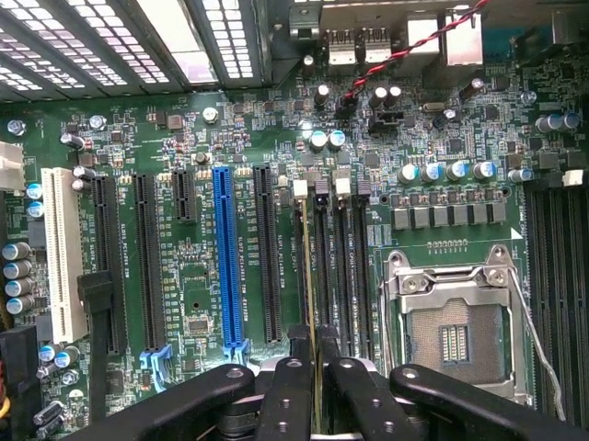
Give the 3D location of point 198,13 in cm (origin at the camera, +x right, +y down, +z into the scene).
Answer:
(-3.2, -7.2, 12.1)

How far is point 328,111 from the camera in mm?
192

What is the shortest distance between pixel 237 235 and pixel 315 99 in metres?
0.082

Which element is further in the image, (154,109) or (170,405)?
(154,109)

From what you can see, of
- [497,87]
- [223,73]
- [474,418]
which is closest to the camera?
[474,418]

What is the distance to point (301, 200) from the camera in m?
0.183

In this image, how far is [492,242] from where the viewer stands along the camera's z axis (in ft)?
0.638

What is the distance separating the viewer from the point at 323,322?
7.47 inches

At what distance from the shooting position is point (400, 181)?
19.4 cm

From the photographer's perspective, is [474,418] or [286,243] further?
[286,243]

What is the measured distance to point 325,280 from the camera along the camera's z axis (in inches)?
7.51

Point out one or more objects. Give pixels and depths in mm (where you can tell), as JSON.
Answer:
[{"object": "ram", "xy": [309, 275]}, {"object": "CPU socket", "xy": [456, 321], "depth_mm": 192}]

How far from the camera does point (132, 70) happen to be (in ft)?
0.529

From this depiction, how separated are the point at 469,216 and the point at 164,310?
0.169m

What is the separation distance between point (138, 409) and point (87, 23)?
0.124 metres

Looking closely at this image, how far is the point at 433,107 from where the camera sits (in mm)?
191

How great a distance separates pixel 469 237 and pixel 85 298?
193 mm

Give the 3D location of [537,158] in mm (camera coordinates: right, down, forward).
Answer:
(131, -36, 193)
